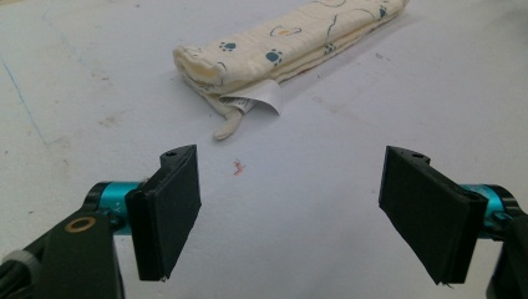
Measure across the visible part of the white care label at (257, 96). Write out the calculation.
Actual size ≈ 4.6 cm
Edges: (223, 95), (280, 97)
Apparent size = √((280 - 223)² + (97 - 95)²) = 57 px
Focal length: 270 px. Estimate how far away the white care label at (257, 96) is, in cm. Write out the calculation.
Distance from the camera = focal length × actual size / apparent size = 270 × 4.6 / 57 = 21.8 cm
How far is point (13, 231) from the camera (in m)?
0.148
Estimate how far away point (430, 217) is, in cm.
7.7
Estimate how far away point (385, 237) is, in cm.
15.3
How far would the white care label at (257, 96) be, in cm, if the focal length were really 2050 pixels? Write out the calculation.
Distance from the camera = focal length × actual size / apparent size = 2050 × 4.6 / 57 = 165.4 cm
